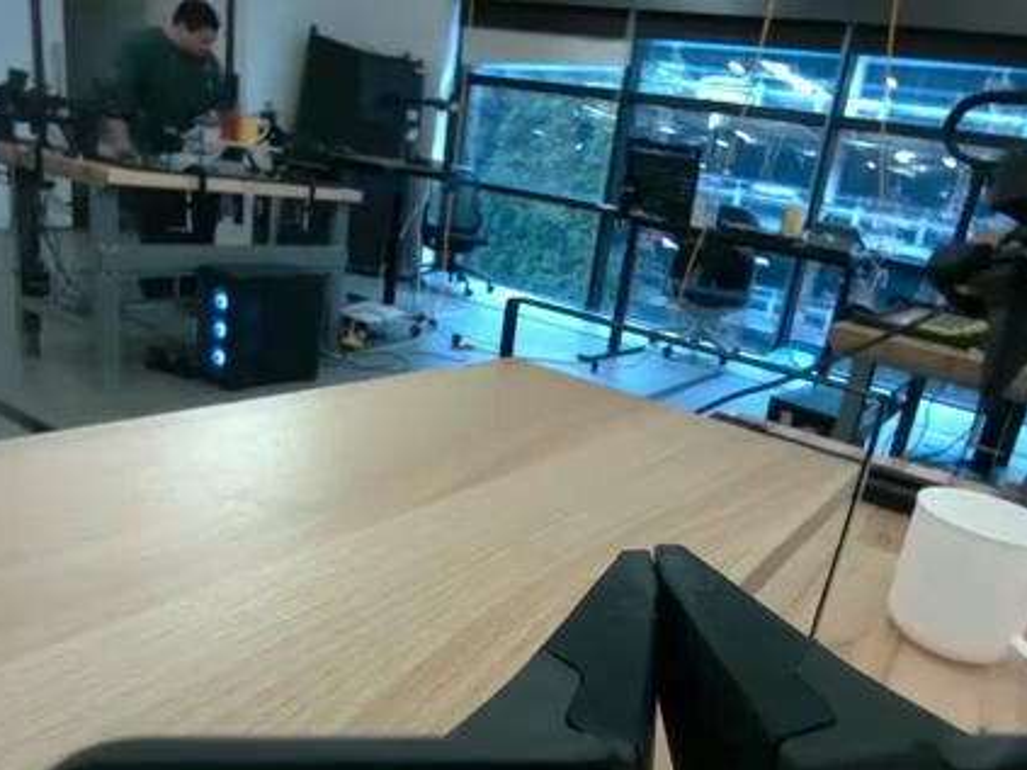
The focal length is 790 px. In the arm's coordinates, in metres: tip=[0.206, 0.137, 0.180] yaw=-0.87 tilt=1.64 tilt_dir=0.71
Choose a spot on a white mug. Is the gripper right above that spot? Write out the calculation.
White mug: at (982, 545)
Going straight down, the gripper lands: below the picture
Gap right in the picture ≈ 0.251 m
Gap up in the picture ≈ 0.335 m
Picture right, in the arm's axes = (cos(yaw), sin(yaw)) = (cos(-0.87), sin(-0.87)) = (0.645, -0.764)
Picture up, in the arm's axes = (-sin(yaw), cos(yaw)) = (0.764, 0.645)
Move = gap right × picture right + gap up × picture up = 0.251 × (0.645, -0.764) + 0.335 × (0.764, 0.645) = (0.418, 0.024) m
Goal = tip + move = (0.206, 0.137) + (0.418, 0.024) = (0.624, 0.161) m
Length of the move = √(0.418² + 0.024²) = 0.419 m
Lined up (within 0.02 m)? 0.419 ≥ 0.02, so no
